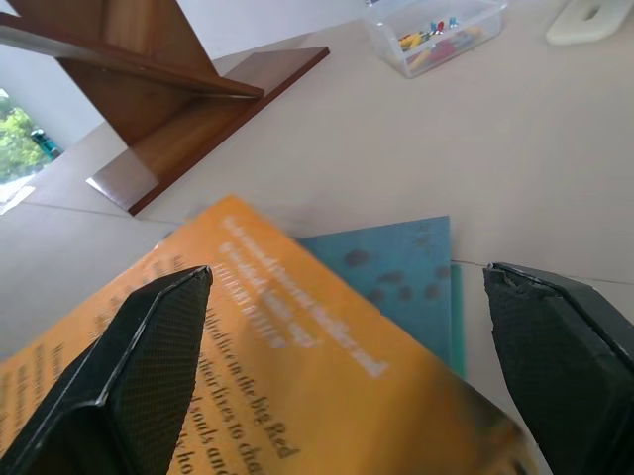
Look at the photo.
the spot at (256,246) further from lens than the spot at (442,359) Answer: Yes
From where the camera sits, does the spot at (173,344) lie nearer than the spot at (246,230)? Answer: Yes
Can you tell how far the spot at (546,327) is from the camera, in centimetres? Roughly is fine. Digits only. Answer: 7
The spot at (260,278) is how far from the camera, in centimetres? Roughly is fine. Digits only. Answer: 14
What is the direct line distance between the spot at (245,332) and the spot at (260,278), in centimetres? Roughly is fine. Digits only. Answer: 2
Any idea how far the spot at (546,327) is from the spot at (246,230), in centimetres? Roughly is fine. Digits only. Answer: 12
